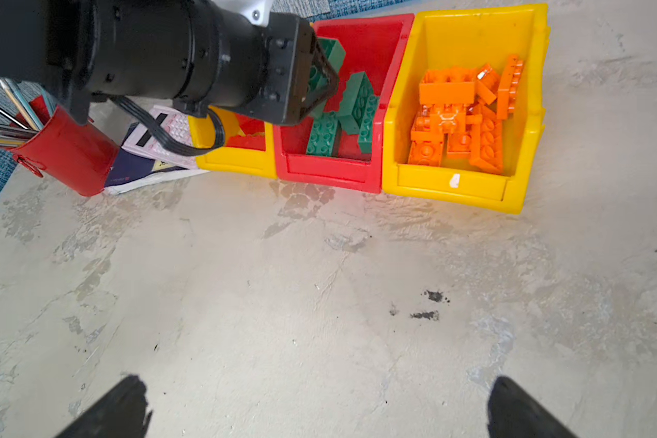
Input: Give me the side offset to the yellow bin located at [465, 39], measured from the fingertips.
Output: 15.8 cm to the right
Input: Compute the lateral displacement of the green brick located at [324, 134] from the center of the fingertips.
Output: 1.3 cm to the right
Input: How far away along the pointing direction is the yellow bin located at [465, 39] from the gripper fingertips?
Output: 33.1 cm
